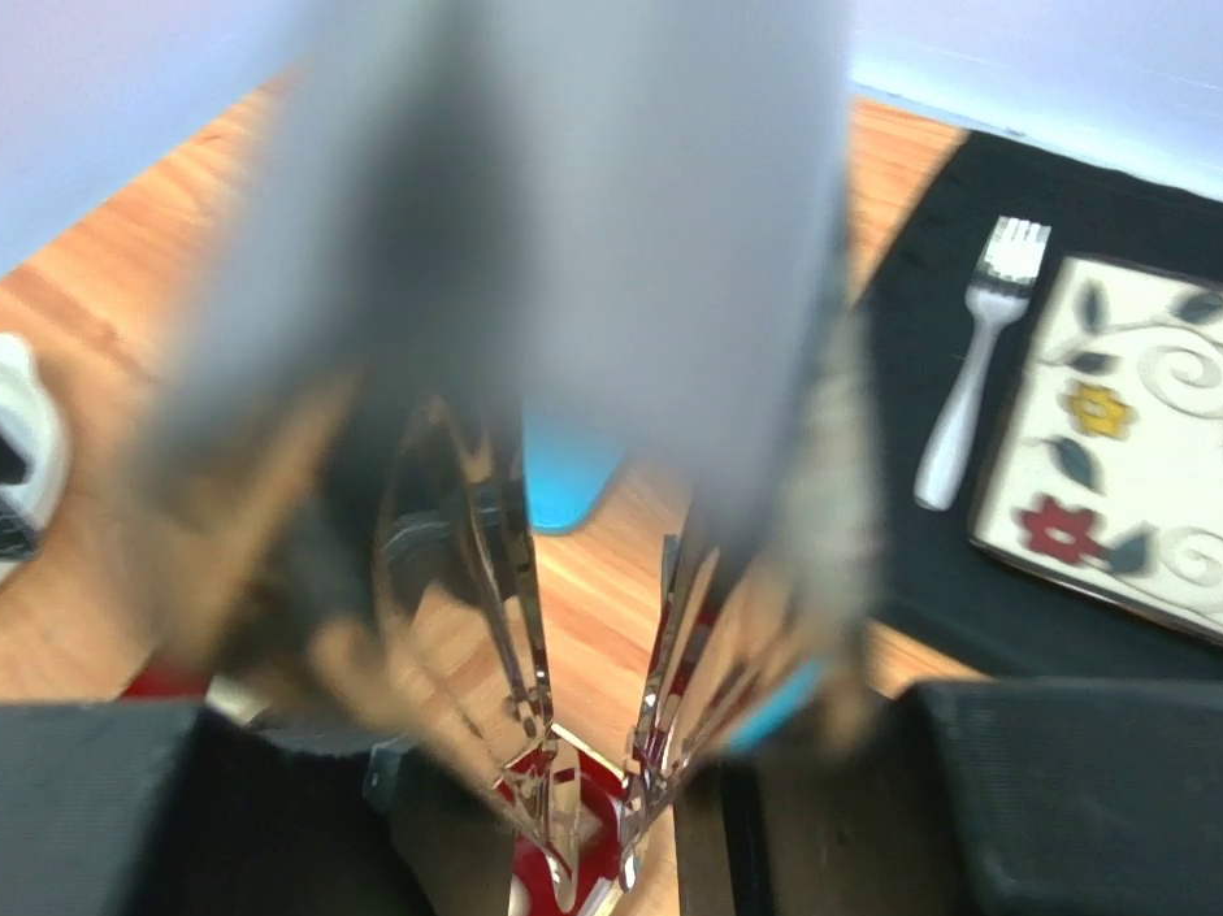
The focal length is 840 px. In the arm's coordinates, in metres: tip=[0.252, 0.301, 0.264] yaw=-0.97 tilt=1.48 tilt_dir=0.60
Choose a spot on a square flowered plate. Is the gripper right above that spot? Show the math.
Square flowered plate: pixel (1209, 485)
Spot straight below the gripper: (645, 829)
Error right in the image ~ 0.278 m
Error up in the image ~ 0.145 m
Image right, in the arm's axes = (cos(yaw), sin(yaw)) = (cos(-0.97), sin(-0.97)) = (0.565, -0.825)
Image up, in the arm's axes = (-sin(yaw), cos(yaw)) = (0.825, 0.565)
Move = error right * image right + error up * image up = 0.278 * (0.565, -0.825) + 0.145 * (0.825, 0.565) = (0.277, -0.147) m
Target = tip + move = (0.252, 0.301) + (0.277, -0.147) = (0.529, 0.154) m
Length of the move = sqrt(0.277**2 + (-0.147)**2) = 0.314 m
Lined up (within 0.02 m)? 0.314 >= 0.02, so no
